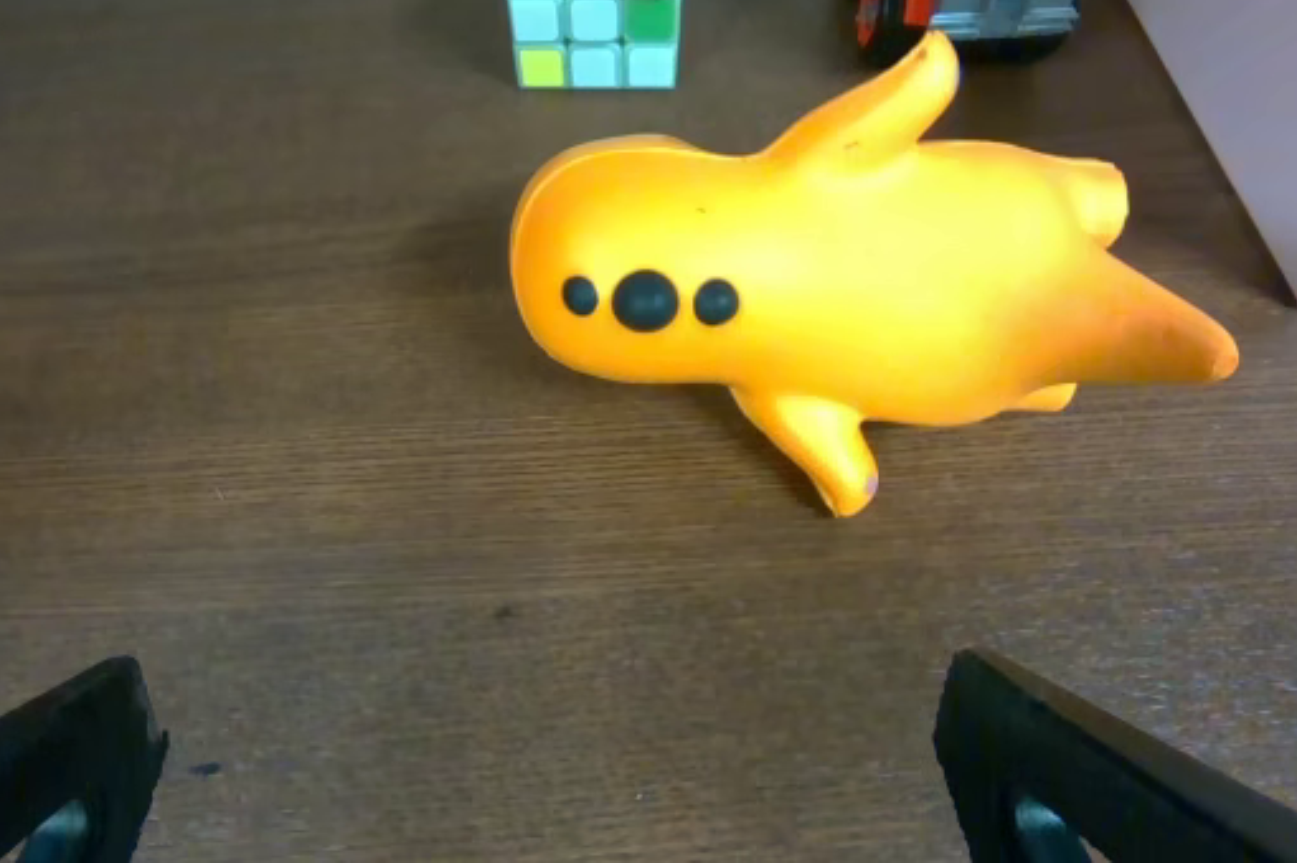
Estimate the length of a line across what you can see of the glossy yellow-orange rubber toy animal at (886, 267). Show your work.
Real size: about 12.4 cm
Edge pixels: (592, 375), (1123, 180)
Apparent size = sqrt((1123 - 592)^2 + (375 - 180)^2) = 566 px
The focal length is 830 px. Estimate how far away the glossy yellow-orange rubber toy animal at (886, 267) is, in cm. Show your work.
Distance = focal length * real size / apparent size = 830 * 12.4 / 566 = 18.2 cm
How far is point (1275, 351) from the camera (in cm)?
21.9
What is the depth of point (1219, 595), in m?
0.186
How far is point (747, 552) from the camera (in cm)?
20.0
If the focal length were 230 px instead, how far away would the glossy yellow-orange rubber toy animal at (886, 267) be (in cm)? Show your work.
Distance = focal length * real size / apparent size = 230 * 12.4 / 566 = 5.0 cm
